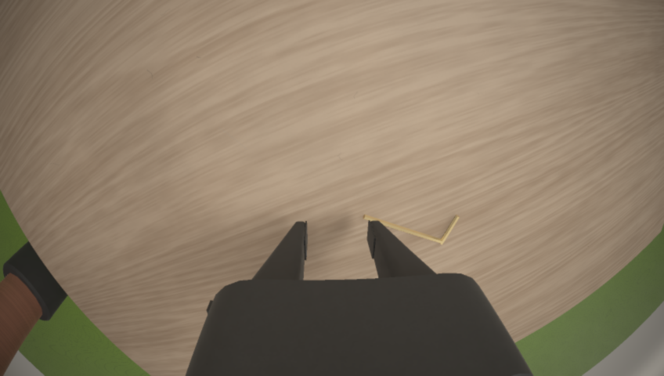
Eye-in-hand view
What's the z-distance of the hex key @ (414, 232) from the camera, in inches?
The hex key @ (414, 232) sits about 7 in away.
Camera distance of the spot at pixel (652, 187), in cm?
I'd estimate 19 cm.
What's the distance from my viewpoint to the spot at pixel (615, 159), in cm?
17 cm from the camera.
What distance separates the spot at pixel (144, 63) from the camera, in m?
The camera is 0.13 m from the spot at pixel (144, 63).
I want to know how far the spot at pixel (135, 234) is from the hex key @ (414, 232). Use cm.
About 20 cm apart.
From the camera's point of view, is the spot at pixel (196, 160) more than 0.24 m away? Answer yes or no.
no
